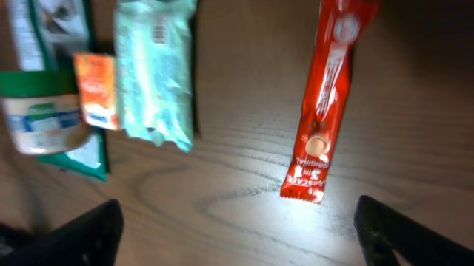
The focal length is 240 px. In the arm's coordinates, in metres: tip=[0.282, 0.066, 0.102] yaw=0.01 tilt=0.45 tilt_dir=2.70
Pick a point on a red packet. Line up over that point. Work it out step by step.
Red packet: pixel (346, 15)
Where the gripper would land: (292, 143)
Offset right in the image ≈ 0.032 m
Offset up in the image ≈ 0.092 m
Image right, in the arm's axes = (cos(yaw), sin(yaw)) = (cos(0.01), sin(0.01)) = (1.000, 0.010)
Image up, in the arm's axes = (-sin(yaw), cos(yaw)) = (-0.010, 1.000)
Move = offset right × image right + offset up × image up = 0.032 × (1.000, 0.010) + 0.092 × (-0.010, 1.000) = (0.031, 0.092) m
Target = tip + move = (0.282, 0.066) + (0.031, 0.092) = (0.313, 0.158) m
Distance to move = √(0.031² + 0.092²) = 0.097 m
Lined up already (within 0.02 m)? 0.097 ≥ 0.02, so no
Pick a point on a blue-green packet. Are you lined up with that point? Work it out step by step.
Blue-green packet: pixel (152, 30)
Where the gripper would land: (292, 143)
Offset right in the image ≈ -0.117 m
Offset up in the image ≈ 0.091 m
Image right, in the arm's axes = (cos(yaw), sin(yaw)) = (cos(0.01), sin(0.01)) = (1.000, 0.010)
Image up, in the arm's axes = (-sin(yaw), cos(yaw)) = (-0.010, 1.000)
Move = offset right × image right + offset up × image up = -0.117 × (1.000, 0.010) + 0.091 × (-0.010, 1.000) = (-0.118, 0.090) m
Target = tip + move = (0.282, 0.066) + (-0.118, 0.090) = (0.164, 0.156) m
Distance to move = √((-0.118)² + 0.090²) = 0.148 m
Lined up (within 0.02 m)? 0.148 ≥ 0.02, so no
